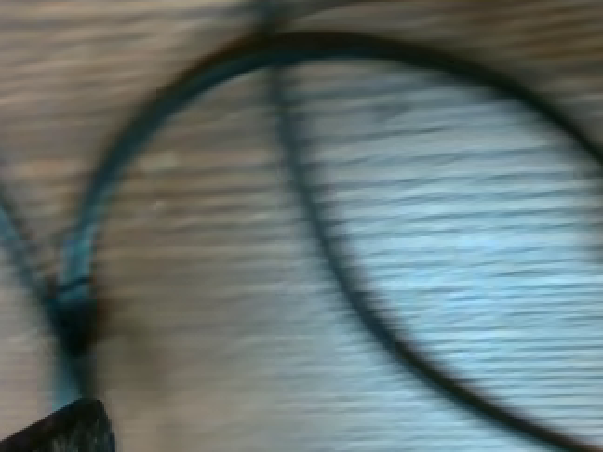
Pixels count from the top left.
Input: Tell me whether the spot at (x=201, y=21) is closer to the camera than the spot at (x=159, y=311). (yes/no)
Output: Yes
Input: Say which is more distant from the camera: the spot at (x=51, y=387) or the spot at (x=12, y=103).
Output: The spot at (x=51, y=387)
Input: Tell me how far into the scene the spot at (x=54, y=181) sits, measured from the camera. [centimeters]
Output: 12.3 centimeters
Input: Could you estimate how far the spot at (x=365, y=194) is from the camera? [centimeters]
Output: 11.0 centimeters
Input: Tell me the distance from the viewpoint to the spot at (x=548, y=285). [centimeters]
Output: 11.2 centimeters
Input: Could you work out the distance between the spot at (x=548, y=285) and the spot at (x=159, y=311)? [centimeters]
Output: 8.1 centimeters
